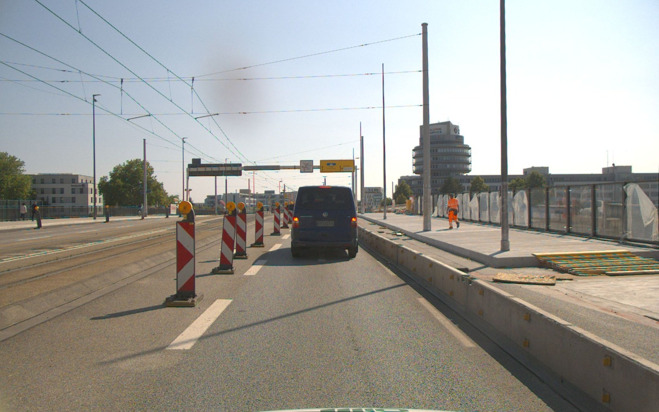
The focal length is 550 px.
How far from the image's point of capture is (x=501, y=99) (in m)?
16.0

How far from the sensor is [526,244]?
17370mm

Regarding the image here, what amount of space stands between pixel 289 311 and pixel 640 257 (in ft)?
33.8

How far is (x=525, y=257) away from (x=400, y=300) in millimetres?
6839

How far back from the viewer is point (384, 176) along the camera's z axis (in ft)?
148

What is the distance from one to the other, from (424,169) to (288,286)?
1794 cm

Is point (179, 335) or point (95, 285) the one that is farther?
point (95, 285)

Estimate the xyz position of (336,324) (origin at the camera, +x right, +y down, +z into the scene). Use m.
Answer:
(0.02, 1.48, 7.06)

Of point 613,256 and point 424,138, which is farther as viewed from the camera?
point 424,138

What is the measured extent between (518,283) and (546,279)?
0.64 m

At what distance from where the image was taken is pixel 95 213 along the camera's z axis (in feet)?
187

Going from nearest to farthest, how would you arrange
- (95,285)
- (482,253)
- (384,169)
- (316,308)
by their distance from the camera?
(316,308) → (95,285) → (482,253) → (384,169)

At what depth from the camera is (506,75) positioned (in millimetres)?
15972

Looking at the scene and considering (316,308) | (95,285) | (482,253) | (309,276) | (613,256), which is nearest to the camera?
(316,308)

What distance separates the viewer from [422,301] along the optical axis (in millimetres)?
8743

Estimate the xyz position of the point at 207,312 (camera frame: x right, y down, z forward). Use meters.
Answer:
(-1.82, 1.49, 7.91)

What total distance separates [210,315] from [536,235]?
16.2 m

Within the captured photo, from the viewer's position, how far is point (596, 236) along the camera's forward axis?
19.5 meters

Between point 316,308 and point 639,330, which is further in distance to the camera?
point 316,308

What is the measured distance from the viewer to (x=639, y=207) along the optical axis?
17387mm

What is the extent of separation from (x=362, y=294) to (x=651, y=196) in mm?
11448

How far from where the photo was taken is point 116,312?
7.70 metres

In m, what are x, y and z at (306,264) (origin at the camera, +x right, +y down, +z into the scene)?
(-0.71, 1.48, 13.81)
